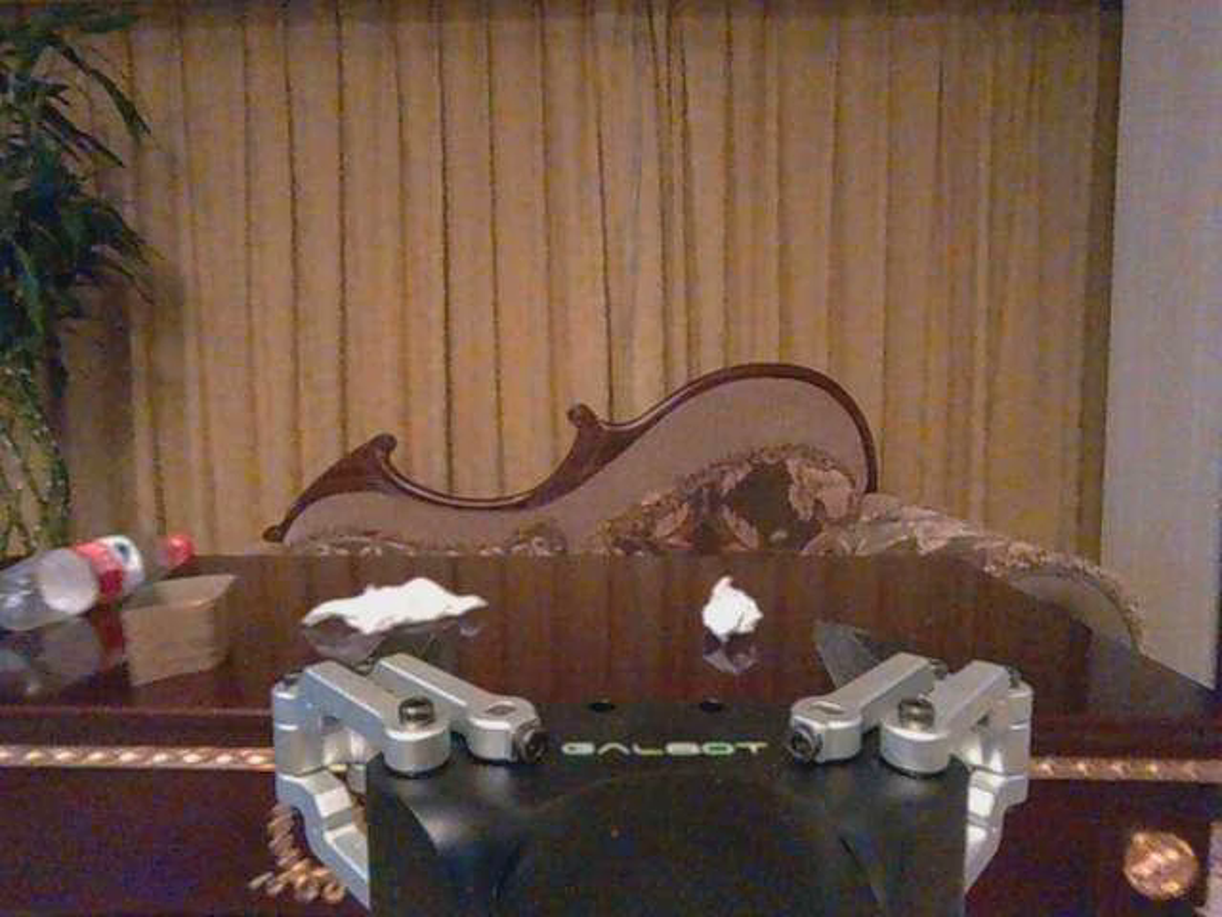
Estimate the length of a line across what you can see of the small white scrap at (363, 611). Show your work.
Physical span ≈ 12.8 cm
Endpoints: (304, 624), (452, 593)
Span in the image = √((452 − 304)² + (624 − 593)²) = 151 px
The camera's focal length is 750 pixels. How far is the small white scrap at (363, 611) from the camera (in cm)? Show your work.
Depth = focal length × physical span / span in the image = 750 × 12.8 / 151 = 63.6 cm
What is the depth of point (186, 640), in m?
0.54
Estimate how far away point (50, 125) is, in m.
2.07
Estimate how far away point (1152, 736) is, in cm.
45.6
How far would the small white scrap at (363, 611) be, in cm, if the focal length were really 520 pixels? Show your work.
Depth = focal length × physical span / span in the image = 520 × 12.8 / 151 = 44.1 cm
